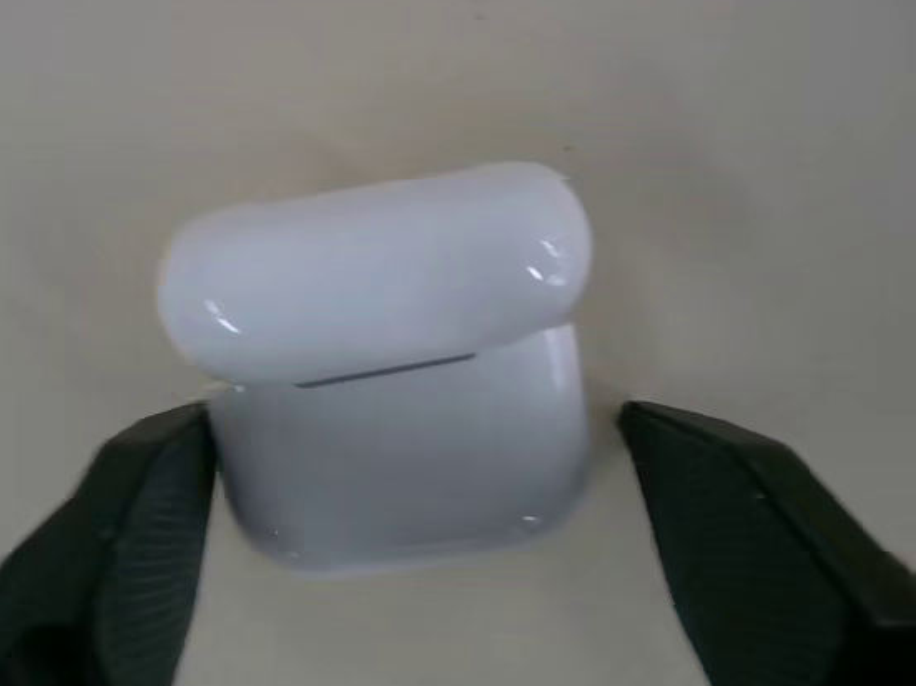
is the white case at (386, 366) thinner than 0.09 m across Yes.
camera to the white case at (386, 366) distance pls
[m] 0.078
